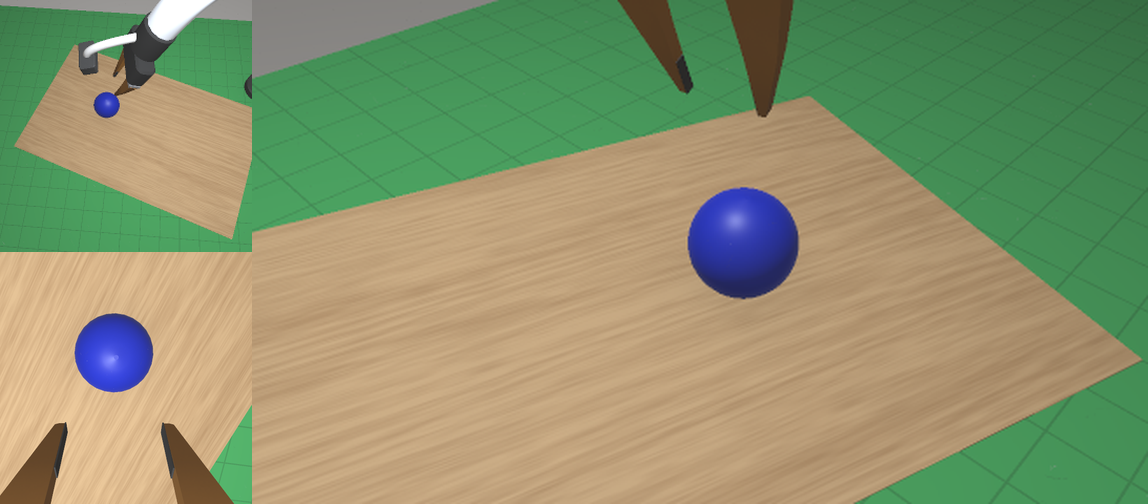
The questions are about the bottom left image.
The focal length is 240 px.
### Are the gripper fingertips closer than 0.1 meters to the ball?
yes

